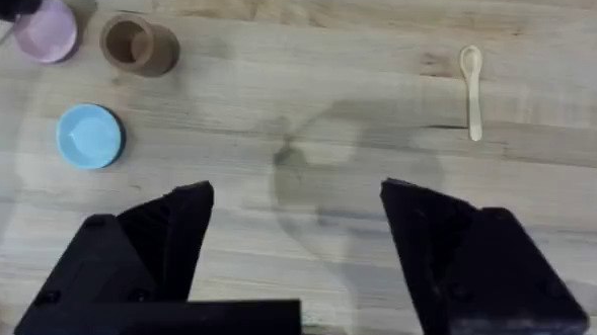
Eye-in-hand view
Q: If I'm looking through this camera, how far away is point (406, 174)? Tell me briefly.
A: About 0.452 metres.
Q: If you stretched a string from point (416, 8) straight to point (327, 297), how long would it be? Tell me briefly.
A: Estimated: 0.366 metres.
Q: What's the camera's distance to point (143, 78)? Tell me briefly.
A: It's 0.443 metres away.
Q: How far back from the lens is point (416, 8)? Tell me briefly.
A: Roughly 0.433 metres from the viewpoint.
